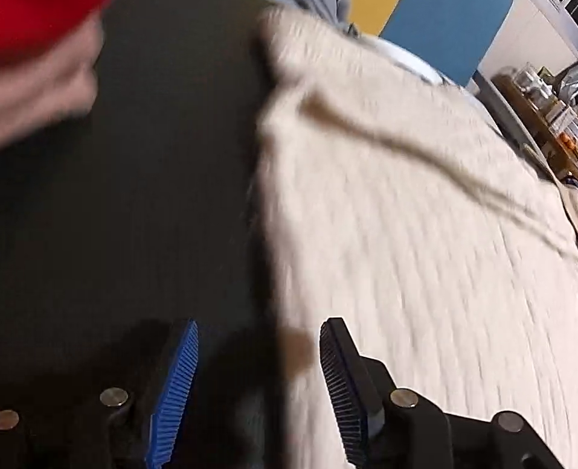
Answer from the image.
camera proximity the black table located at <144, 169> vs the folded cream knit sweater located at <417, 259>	the black table
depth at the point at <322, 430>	13.0 cm
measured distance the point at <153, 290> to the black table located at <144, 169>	6.3 cm
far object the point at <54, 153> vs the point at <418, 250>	the point at <418, 250>
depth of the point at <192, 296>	14.3 cm
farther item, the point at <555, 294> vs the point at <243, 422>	the point at <555, 294>
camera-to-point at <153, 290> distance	13.6 cm
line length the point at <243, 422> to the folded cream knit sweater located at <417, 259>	13.6 cm
